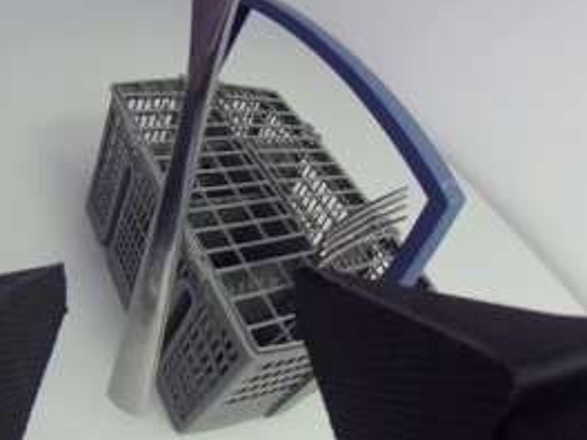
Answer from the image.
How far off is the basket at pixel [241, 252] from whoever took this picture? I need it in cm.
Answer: Roughly 27 centimeters from the viewpoint.
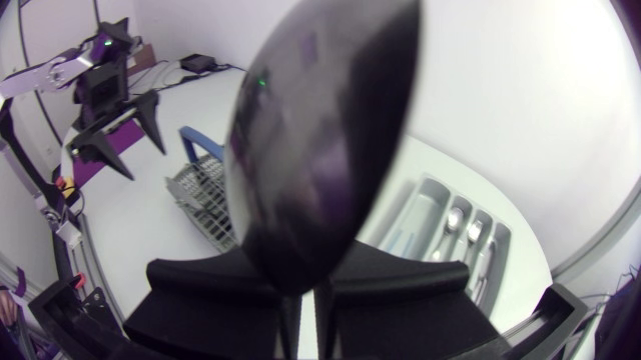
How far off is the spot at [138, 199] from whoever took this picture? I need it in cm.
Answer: Roughly 46 centimeters from the viewpoint.
